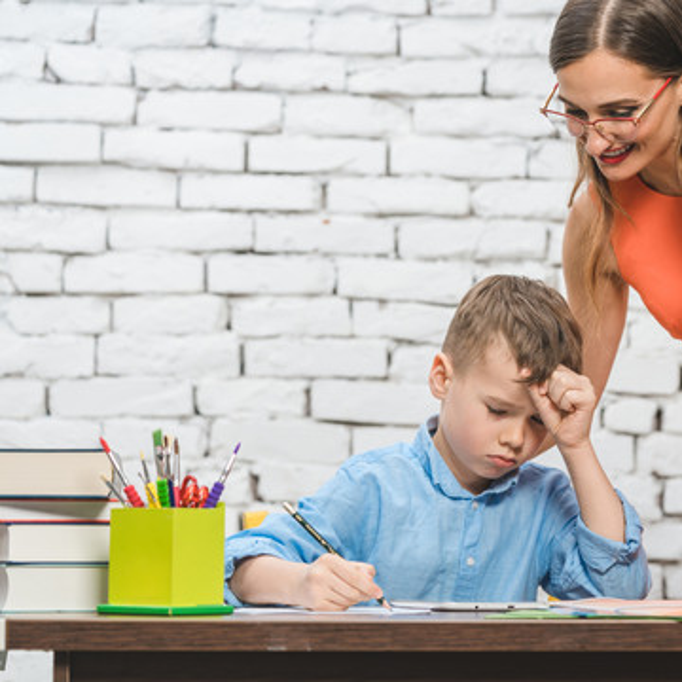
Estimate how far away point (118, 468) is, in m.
2.178
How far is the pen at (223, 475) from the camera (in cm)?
217.5
